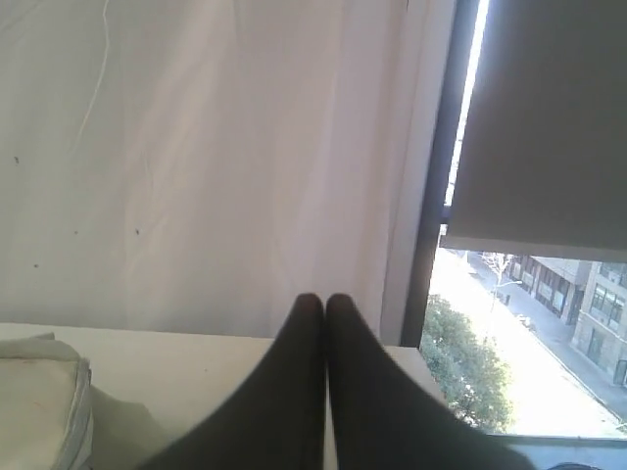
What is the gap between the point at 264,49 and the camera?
0.728 m

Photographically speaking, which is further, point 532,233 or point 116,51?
point 532,233

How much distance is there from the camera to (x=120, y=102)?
0.727 metres

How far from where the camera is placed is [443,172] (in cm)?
92.5

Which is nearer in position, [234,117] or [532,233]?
[234,117]

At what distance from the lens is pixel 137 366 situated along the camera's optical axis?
0.729 meters

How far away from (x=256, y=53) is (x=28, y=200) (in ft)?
1.381

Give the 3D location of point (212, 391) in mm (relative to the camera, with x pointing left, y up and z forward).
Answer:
(143, -254, 692)

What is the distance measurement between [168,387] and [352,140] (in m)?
0.469

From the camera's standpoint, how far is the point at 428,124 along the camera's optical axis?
849mm

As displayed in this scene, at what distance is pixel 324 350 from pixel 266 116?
69.4cm

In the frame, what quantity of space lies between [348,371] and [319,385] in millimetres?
15

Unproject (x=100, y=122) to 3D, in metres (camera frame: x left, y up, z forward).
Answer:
(0.320, 0.136, 0.733)

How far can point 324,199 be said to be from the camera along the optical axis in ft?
2.724

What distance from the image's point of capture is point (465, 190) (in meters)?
1.062

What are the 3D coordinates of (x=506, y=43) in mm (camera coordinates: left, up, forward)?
(-364, 320, 917)

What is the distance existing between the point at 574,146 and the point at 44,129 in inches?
39.52

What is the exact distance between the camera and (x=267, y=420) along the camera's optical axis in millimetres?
69

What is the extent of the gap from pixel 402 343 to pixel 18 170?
0.748 m

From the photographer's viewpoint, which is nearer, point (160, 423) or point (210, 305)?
point (160, 423)

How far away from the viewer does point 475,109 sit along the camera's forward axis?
96.9 cm
